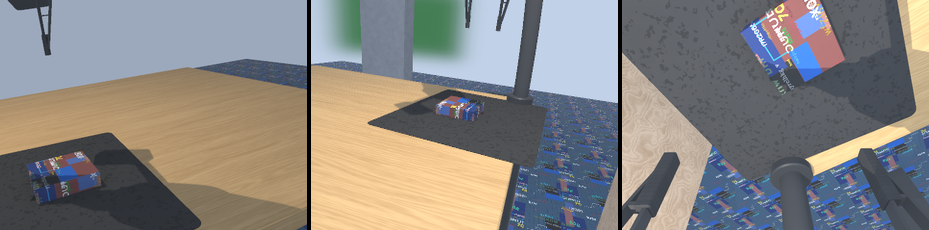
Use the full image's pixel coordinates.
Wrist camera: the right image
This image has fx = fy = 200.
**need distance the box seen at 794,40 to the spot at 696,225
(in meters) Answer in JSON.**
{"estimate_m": 2.17}

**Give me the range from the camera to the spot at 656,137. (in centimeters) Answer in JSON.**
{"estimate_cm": 64}

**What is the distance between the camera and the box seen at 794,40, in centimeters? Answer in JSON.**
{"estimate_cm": 26}

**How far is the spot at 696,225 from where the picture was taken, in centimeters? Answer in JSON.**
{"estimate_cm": 194}

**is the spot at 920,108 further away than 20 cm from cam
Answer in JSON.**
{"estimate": true}

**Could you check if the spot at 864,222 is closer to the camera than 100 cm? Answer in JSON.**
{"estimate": false}

